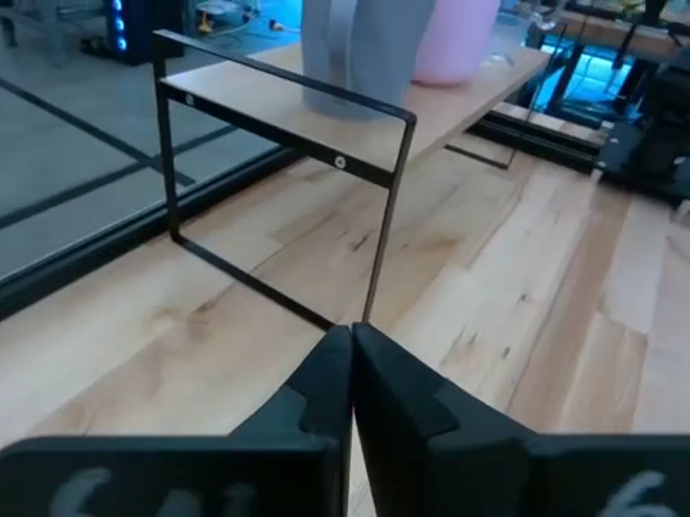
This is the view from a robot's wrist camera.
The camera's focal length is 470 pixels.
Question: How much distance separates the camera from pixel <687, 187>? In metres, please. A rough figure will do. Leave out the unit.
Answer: 0.62

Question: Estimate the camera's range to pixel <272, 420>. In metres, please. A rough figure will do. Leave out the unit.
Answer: 0.06

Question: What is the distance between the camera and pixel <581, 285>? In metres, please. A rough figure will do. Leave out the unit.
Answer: 0.47

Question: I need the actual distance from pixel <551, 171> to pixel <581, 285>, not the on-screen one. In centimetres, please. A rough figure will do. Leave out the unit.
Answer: 25

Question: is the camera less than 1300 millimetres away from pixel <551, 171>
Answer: yep

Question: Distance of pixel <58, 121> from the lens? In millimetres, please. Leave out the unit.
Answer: 2343

